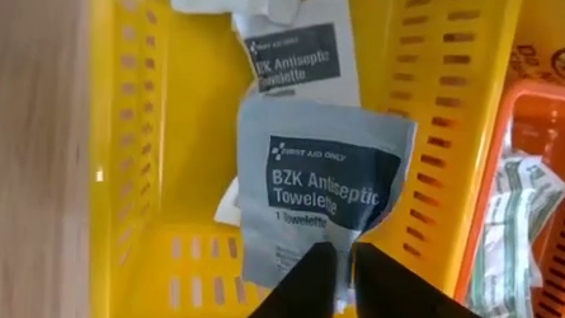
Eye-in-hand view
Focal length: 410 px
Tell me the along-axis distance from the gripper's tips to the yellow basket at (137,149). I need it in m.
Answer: Only counting the approach direction, the yellow basket at (137,149) is forward of the fingertip plane by 0.026 m.
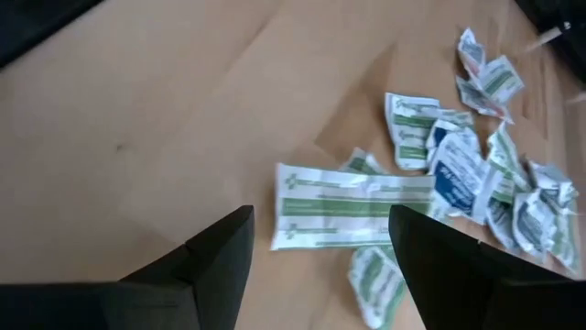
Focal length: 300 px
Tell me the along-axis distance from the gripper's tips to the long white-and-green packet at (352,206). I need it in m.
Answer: Only counting the approach direction, the long white-and-green packet at (352,206) is forward of the fingertip plane by 0.032 m.
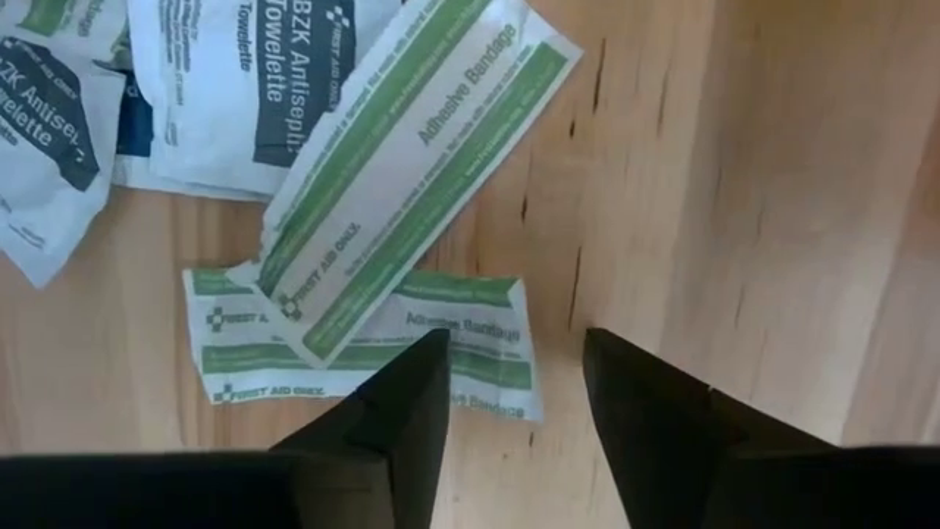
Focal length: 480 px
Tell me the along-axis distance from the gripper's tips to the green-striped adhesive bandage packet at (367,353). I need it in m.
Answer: Only counting the approach direction, the green-striped adhesive bandage packet at (367,353) is forward of the fingertip plane by 0.005 m.
